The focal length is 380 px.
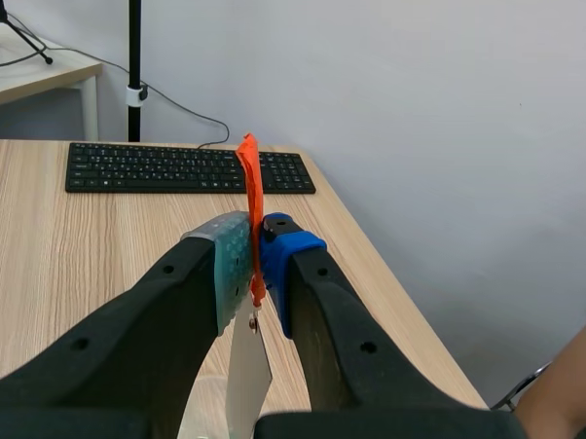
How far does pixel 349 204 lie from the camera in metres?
0.875

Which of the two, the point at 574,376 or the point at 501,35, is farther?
the point at 501,35

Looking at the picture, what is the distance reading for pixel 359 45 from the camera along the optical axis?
696 millimetres

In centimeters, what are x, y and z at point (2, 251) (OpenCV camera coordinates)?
(-35.5, 3.9, 46.0)

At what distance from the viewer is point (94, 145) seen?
63.3cm

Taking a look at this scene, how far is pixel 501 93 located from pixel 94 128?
954 mm

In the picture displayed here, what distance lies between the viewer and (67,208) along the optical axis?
0.539 m

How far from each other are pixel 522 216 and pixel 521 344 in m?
0.356

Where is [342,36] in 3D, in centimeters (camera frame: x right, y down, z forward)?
(9.0, -33.7, 69.8)

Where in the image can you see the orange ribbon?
(250, 182)

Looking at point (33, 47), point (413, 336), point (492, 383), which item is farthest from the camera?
point (492, 383)

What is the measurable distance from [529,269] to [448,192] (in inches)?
9.76

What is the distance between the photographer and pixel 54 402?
0.052m

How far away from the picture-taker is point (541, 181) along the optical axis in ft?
2.329

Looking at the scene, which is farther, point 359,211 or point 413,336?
point 359,211

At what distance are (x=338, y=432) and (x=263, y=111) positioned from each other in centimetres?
83.3

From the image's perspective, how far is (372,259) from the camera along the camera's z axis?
24.68 inches

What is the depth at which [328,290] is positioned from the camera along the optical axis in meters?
0.083
